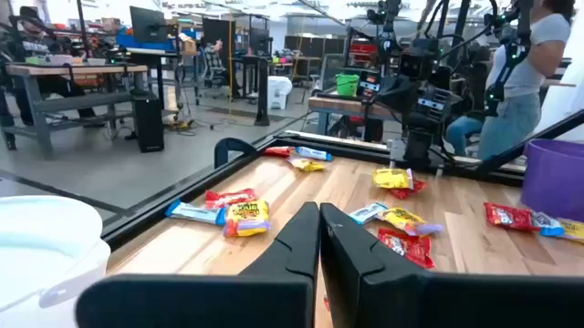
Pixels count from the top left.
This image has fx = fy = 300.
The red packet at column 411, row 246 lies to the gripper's right.
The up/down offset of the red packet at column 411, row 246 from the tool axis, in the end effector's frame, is 183 millimetres down.
